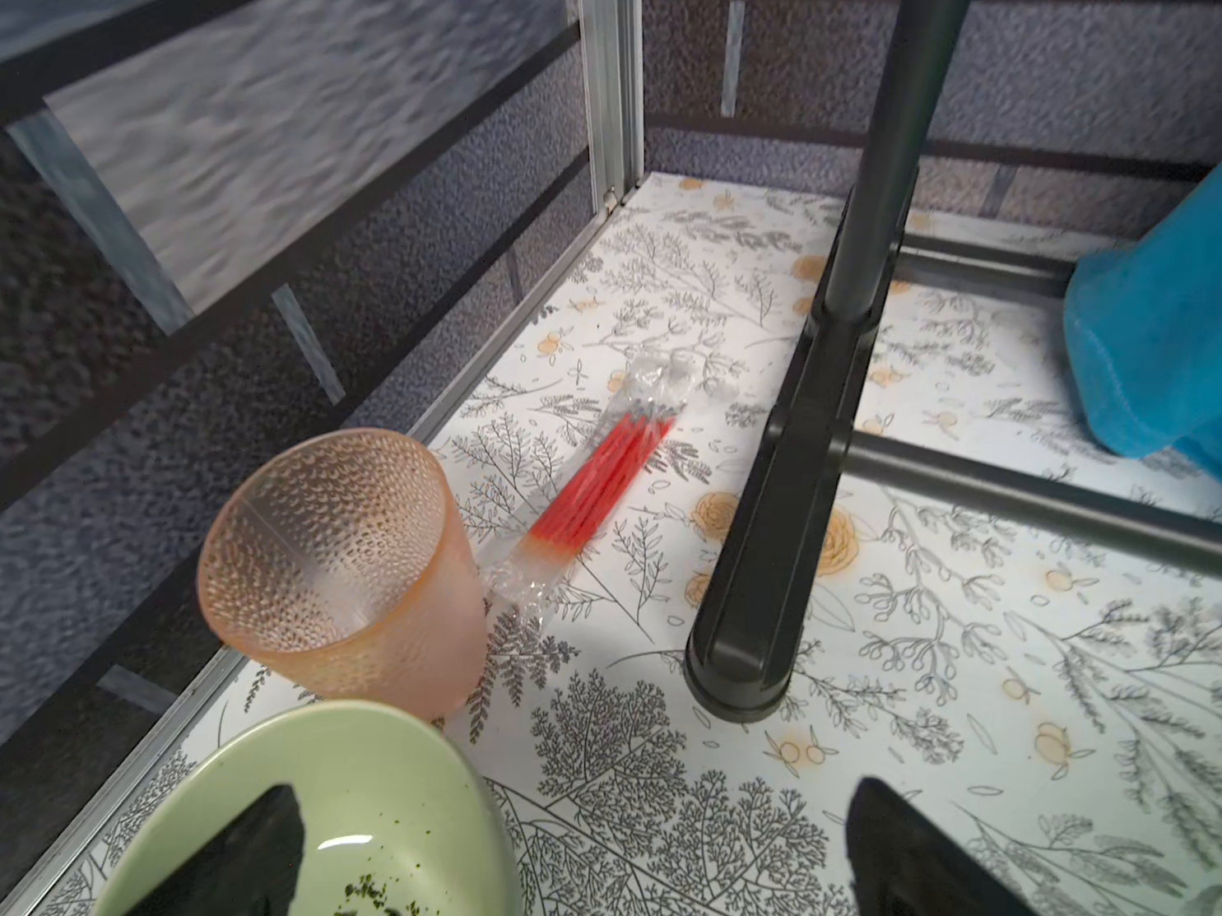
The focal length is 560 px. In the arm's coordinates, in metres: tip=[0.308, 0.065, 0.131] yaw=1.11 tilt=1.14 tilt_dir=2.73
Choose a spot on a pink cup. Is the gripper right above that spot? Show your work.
Pink cup: pixel (327, 547)
Going straight down, the gripper lands at: (605, 884)
Gap right in the picture ≈ -0.100 m
Gap up in the picture ≈ 0.096 m
Picture right, in the arm's axes = (cos(yaw), sin(yaw)) = (cos(1.11), sin(1.11)) = (0.445, 0.896)
Picture up, in the arm's axes = (-sin(yaw), cos(yaw)) = (-0.896, 0.445)
Move = gap right × picture right + gap up × picture up = -0.100 × (0.445, 0.896) + 0.096 × (-0.896, 0.445) = (-0.131, -0.047) m
Target = tip + move = (0.308, 0.065) + (-0.131, -0.047) = (0.177, 0.018) m
Length of the move = √((-0.131)² + (-0.047)²) = 0.139 m
Lined up (within 0.02 m)? 0.139 ≥ 0.02, so no
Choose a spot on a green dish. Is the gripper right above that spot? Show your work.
Green dish: pixel (367, 769)
Going straight down, the gripper lands at: (605, 884)
Gap right in the picture ≈ -0.077 m
Gap up in the picture ≈ 0.028 m
Picture right, in the arm's axes = (cos(yaw), sin(yaw)) = (cos(1.11), sin(1.11)) = (0.445, 0.896)
Picture up, in the arm's axes = (-sin(yaw), cos(yaw)) = (-0.896, 0.445)
Move = gap right × picture right + gap up × picture up = -0.077 × (0.445, 0.896) + 0.028 × (-0.896, 0.445) = (-0.059, -0.057) m
Target = tip + move = (0.308, 0.065) + (-0.059, -0.057) = (0.249, 0.008) m
Length of the move = √((-0.059)² + (-0.057)²) = 0.082 m
Lined up (within 0.02 m)? 0.082 ≥ 0.02, so no
